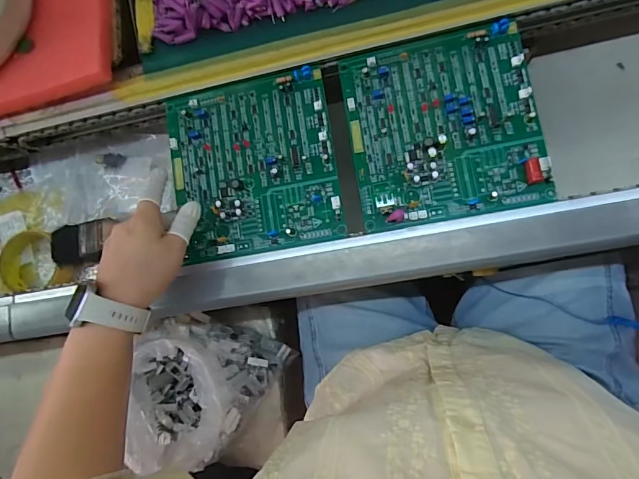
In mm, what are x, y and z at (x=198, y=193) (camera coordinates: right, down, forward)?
(-131, -49, 438)

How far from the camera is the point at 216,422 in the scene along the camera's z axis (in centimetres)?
49.5

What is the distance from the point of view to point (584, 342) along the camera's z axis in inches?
18.58

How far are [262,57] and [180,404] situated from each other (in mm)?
476

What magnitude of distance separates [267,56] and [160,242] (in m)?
0.234

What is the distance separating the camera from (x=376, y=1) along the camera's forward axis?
1.337 ft

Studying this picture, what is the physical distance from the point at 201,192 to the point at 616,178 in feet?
1.549

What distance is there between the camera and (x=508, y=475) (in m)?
0.231

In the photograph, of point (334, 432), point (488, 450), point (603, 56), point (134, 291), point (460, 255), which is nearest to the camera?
point (488, 450)

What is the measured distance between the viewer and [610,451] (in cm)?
23.5

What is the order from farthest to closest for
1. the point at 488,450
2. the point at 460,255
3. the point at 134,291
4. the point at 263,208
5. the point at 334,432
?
the point at 263,208 > the point at 460,255 > the point at 134,291 > the point at 334,432 > the point at 488,450

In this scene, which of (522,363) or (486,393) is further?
(522,363)

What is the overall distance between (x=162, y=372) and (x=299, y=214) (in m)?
0.361

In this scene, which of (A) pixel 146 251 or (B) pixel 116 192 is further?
(B) pixel 116 192

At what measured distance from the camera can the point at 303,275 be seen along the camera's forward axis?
397mm

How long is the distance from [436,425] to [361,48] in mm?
360

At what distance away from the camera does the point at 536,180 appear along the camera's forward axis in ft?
1.214

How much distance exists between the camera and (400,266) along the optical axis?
383 mm

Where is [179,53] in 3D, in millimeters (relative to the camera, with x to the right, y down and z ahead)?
(-157, -208, 453)

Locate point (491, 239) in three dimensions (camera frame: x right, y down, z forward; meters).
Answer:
(0.159, 0.000, 0.373)

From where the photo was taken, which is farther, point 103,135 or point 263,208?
point 103,135

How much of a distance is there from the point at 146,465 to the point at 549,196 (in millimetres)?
536

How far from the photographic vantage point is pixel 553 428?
0.836 ft
